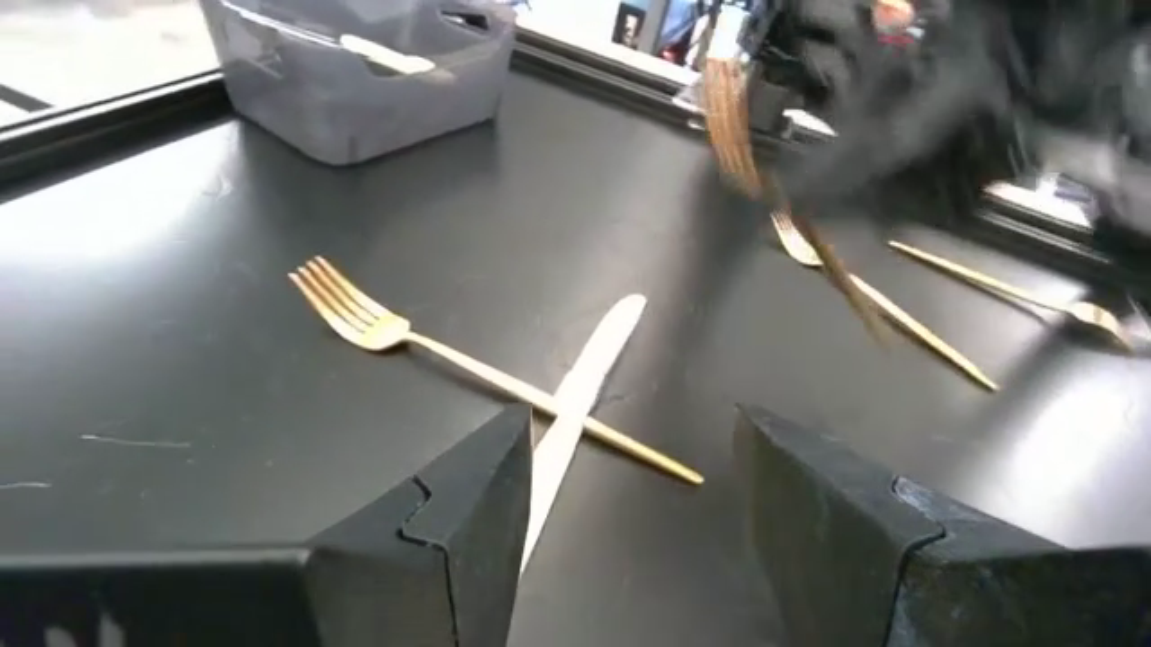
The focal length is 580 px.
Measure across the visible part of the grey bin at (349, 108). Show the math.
Physical size ≈ 20.1 cm
Edge pixels: (225, 82), (504, 82)
Size in pixels = 504 − 225 = 279 px
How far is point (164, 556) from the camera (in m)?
0.035
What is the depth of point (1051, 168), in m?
0.198
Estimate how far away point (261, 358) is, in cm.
26.5
